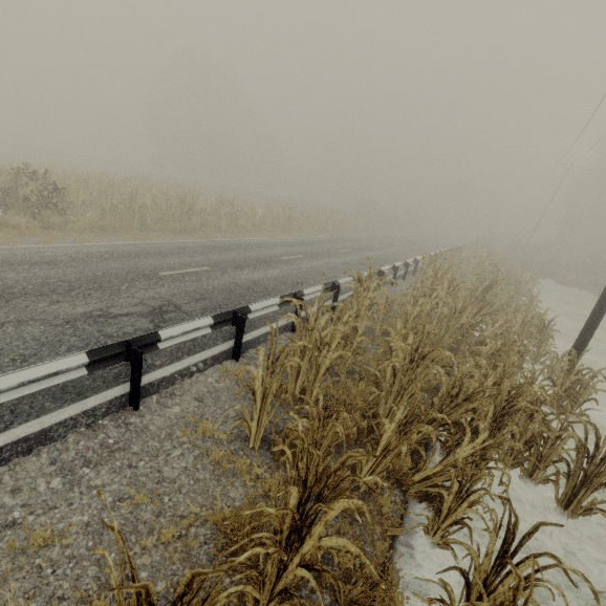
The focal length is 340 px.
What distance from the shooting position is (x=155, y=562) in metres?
2.91

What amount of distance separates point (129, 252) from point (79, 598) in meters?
9.50

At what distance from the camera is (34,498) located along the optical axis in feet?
10.4

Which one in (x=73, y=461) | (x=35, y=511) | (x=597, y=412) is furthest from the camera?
(x=597, y=412)

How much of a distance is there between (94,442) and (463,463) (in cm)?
430

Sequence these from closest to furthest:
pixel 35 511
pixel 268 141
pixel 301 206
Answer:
pixel 35 511
pixel 301 206
pixel 268 141

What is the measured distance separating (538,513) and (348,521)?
3.37 m

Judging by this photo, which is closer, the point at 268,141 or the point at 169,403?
the point at 169,403

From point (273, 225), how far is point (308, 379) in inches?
781

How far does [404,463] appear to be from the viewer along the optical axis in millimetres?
4464

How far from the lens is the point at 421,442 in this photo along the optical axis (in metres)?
5.46

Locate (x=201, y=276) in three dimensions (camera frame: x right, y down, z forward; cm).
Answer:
(-290, -78, 951)

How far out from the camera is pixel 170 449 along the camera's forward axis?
404cm

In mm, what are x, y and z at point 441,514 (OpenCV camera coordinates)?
(1559, 2370, 3870)

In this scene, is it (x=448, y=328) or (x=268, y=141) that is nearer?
(x=448, y=328)

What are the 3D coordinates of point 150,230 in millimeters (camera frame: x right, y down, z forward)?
(-6976, -3352, 15104)

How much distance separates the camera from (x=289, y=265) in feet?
42.7

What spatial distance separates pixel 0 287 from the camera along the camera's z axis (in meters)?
6.30

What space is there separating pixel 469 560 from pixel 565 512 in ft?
6.06

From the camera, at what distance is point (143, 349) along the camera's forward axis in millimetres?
4603

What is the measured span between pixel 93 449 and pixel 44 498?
2.10ft

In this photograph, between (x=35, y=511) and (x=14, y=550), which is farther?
(x=35, y=511)
